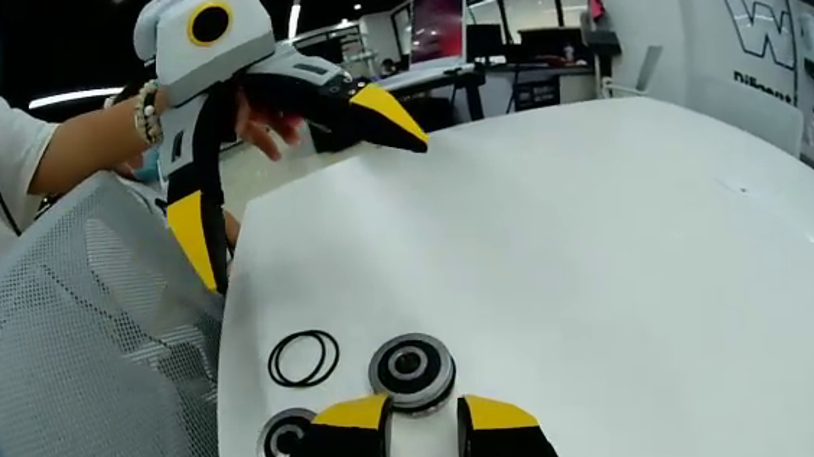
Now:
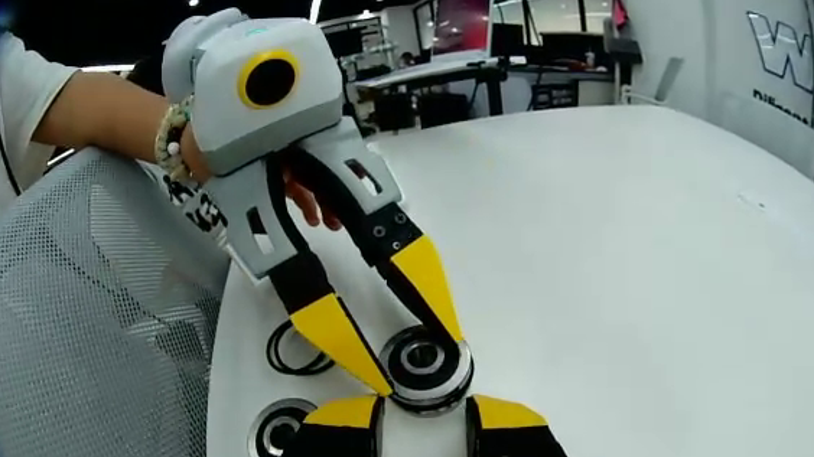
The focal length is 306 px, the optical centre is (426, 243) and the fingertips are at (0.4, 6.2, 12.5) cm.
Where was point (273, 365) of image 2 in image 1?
[274, 379]
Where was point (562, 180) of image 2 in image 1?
[542, 182]
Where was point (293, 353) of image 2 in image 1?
[293, 367]
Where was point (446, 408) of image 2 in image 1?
[433, 409]
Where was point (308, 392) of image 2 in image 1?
[308, 402]
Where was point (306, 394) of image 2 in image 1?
[307, 403]
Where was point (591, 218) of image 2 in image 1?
[571, 217]
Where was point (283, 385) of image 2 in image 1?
[285, 397]
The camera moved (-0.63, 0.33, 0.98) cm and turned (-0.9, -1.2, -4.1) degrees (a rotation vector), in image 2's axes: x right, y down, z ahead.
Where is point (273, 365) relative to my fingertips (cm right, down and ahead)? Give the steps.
In image 1: (274, 379)
Lens distortion: too large to triangulate
Depth by eye ~ 14.8 cm
Right of the camera ~ -8.6 cm
Down from the camera ~ 6.9 cm
From the fingertips = (right, down, depth) - fingertips = (-8.6, 6.9, 14.8) - (0.4, 6.2, 12.5) = (-9.0, 0.7, 2.3) cm
Is that point where the fingertips would close? no
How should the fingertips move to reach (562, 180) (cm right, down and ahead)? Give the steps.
In image 1: (542, 182)
Lens distortion: small
Without the rotation = (542, 182) rotated by (0.9, 1.2, 4.1) degrees = (554, 185)
Shift in x = 554 - 562 = -8 px, too small to triangulate
Depth by eye ~ 27.8 cm
Right of the camera ~ 13.5 cm
Down from the camera ~ -6.2 cm
From the fingertips = (right, down, depth) - fingertips = (13.5, -6.2, 27.8) - (0.4, 6.2, 12.5) = (13.1, -12.4, 15.3) cm
Is that point where the fingertips would close? no
